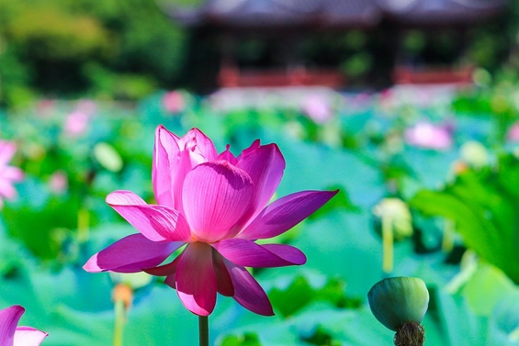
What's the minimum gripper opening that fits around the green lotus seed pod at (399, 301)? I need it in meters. About 0.061 m.
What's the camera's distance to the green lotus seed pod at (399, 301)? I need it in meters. About 1.191 m.
